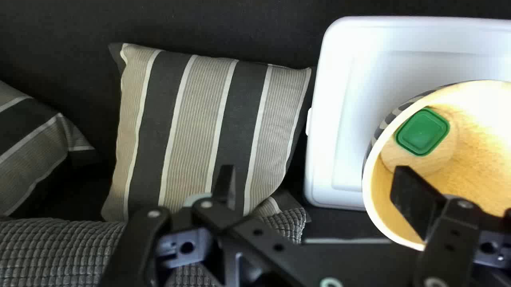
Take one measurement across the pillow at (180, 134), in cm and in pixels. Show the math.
True size ~ 37.4 cm
Opposite edges: (118, 131), (296, 140)
Apparent size = sqrt((296 - 118)**2 + (140 - 131)**2) = 178 px
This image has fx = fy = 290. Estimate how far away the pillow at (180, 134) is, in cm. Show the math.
Depth = focal length * true size / apparent size = 290 * 37.4 / 178 = 60.9 cm
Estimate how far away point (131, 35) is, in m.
0.70
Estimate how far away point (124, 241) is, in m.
0.09
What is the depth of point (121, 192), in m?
0.59
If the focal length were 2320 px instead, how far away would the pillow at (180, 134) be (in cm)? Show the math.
Depth = focal length * true size / apparent size = 2320 * 37.4 / 178 = 487.5 cm
